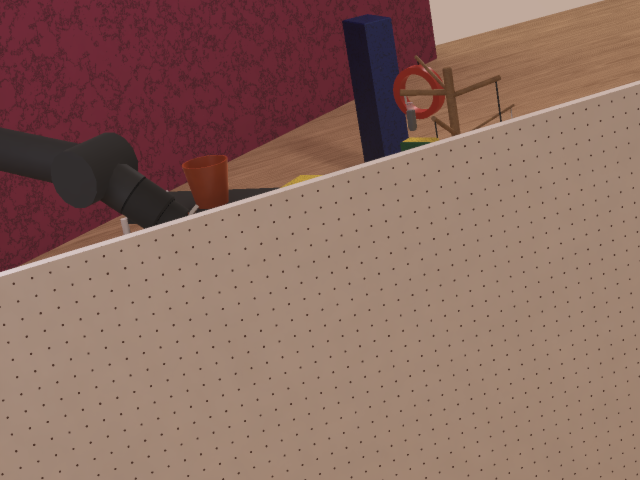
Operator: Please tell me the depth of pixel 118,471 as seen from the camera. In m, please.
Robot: 2.02
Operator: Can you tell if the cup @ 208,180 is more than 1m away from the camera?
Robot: Yes
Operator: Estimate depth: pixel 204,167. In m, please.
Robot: 2.57
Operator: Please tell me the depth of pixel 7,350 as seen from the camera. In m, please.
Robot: 1.91
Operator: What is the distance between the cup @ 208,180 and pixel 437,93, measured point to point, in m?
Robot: 0.45
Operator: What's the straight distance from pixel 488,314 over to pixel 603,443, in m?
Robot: 0.36
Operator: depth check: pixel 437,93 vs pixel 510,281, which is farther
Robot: pixel 437,93
